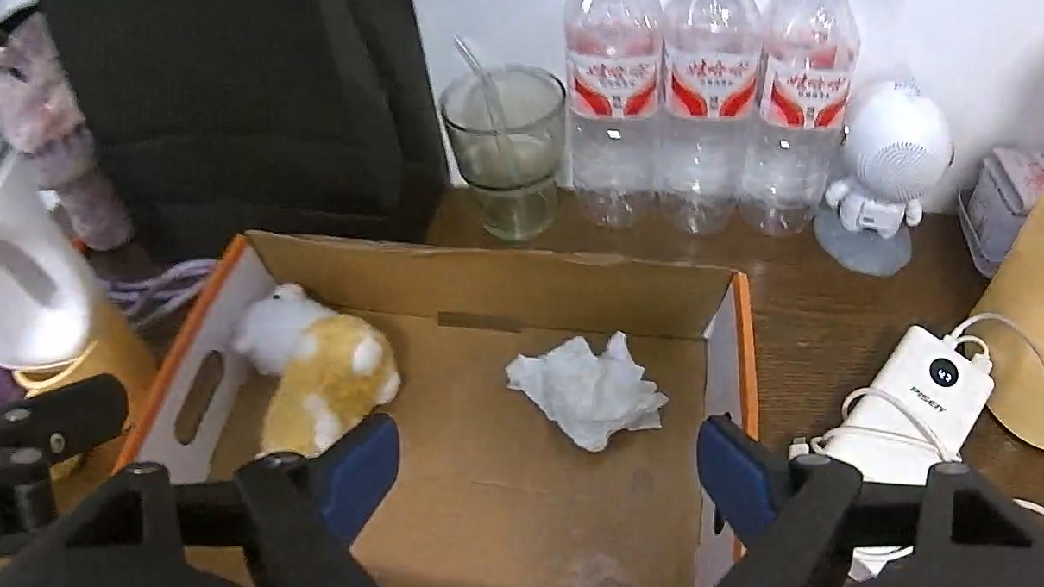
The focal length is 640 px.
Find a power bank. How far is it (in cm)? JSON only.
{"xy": [921, 385], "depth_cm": 32.7}
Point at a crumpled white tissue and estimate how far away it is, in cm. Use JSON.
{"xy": [588, 385], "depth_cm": 36.2}
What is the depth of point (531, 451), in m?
0.363
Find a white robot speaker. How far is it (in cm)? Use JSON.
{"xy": [886, 171], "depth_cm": 38.3}
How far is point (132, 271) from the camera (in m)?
0.488
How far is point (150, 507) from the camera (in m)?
0.070
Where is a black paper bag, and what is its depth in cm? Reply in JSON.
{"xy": [229, 16], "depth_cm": 31.6}
